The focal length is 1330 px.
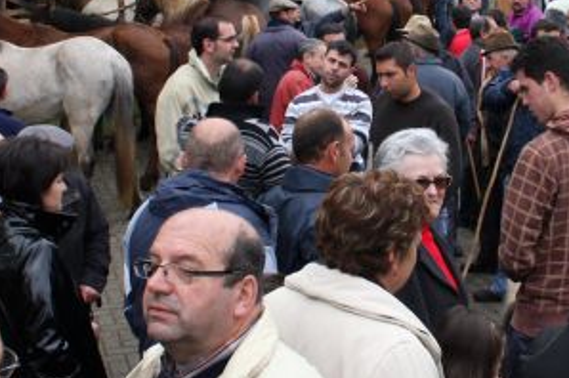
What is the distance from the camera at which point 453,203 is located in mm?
8703

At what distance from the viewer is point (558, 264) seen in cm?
567

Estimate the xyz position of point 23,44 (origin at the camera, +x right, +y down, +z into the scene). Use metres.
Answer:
(-2.68, -1.49, 14.07)

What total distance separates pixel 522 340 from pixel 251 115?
2.35 meters

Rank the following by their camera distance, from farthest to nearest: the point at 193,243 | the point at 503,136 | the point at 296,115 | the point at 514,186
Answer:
1. the point at 503,136
2. the point at 296,115
3. the point at 514,186
4. the point at 193,243

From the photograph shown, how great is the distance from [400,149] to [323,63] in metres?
3.01

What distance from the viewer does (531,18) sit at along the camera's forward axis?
1466 cm

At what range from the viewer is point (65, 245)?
644 centimetres

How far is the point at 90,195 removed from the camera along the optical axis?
664 cm

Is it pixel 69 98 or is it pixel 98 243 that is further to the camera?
pixel 69 98

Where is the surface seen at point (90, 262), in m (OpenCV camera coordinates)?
(-0.93, 0.35, 6.60)

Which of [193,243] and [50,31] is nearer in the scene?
[193,243]

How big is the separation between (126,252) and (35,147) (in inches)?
24.8

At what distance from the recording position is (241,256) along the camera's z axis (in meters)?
3.41

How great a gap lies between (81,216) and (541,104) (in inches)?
90.0

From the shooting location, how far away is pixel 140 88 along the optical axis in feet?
45.9

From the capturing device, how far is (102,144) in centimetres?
1527

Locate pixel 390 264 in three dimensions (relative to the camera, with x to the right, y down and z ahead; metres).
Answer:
(0.33, 0.23, 4.11)

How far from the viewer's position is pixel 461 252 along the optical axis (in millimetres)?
10257

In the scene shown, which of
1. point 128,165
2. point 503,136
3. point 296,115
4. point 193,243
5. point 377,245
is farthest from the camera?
point 128,165

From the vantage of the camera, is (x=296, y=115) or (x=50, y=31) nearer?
(x=296, y=115)

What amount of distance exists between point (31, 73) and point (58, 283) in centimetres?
796

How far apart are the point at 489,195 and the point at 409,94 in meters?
1.55
